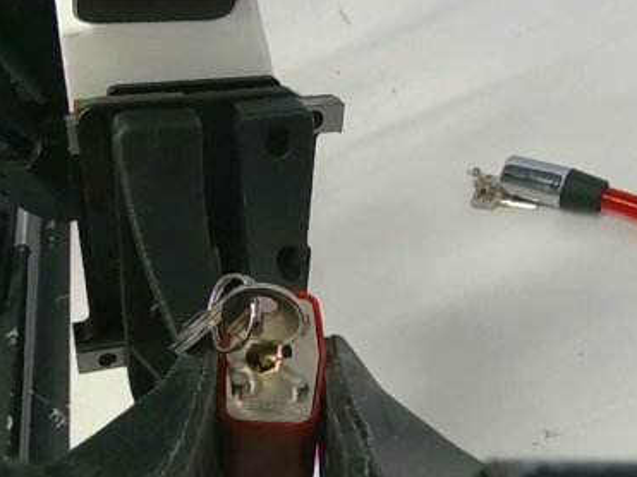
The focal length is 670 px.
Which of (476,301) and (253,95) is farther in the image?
(476,301)

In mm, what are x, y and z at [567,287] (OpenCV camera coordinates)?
(140, 28, 386)

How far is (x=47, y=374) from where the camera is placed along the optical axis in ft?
1.52

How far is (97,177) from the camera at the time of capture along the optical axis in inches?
7.01

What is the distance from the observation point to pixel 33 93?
0.24 m

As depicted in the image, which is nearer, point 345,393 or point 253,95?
point 345,393

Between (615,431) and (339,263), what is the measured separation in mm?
190

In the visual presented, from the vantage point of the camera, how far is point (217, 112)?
0.18 m

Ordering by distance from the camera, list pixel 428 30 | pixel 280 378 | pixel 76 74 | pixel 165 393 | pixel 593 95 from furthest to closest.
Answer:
pixel 428 30, pixel 593 95, pixel 76 74, pixel 280 378, pixel 165 393

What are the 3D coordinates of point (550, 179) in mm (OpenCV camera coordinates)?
(137, -35, 410)

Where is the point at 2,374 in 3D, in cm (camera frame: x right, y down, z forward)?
(-22.5, 9.7, 46.1)

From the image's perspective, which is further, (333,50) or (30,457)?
(333,50)

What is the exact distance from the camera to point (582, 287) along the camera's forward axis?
383 mm

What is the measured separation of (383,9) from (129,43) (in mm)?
487

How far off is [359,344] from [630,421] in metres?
0.15

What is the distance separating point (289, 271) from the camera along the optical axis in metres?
0.18

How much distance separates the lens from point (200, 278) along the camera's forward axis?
0.570 feet

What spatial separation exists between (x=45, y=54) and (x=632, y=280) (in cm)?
31.8

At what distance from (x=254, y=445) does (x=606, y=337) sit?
0.29 meters

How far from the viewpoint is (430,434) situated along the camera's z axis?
8.9 cm

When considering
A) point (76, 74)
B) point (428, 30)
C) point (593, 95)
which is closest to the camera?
point (76, 74)

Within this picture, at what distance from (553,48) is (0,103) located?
409 millimetres

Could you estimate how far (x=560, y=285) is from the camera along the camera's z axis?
15.26 inches
